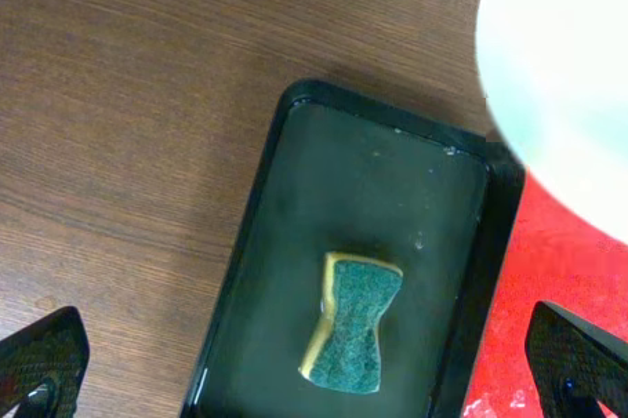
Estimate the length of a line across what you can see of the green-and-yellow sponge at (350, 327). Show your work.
Real span ~ 9.5 cm
Edge pixels: (336, 391), (366, 256)
Apparent span = sqrt((366 - 336)**2 + (391 - 256)**2) = 138 px
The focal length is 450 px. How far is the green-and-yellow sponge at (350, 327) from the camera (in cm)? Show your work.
Depth = focal length * real span / apparent span = 450 * 9.5 / 138 = 31.0 cm
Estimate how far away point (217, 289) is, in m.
0.34
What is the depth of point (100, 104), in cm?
33.4
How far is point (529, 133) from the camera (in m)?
0.20
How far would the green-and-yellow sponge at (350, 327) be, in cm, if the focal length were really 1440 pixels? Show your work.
Depth = focal length * real span / apparent span = 1440 * 9.5 / 138 = 99.1 cm
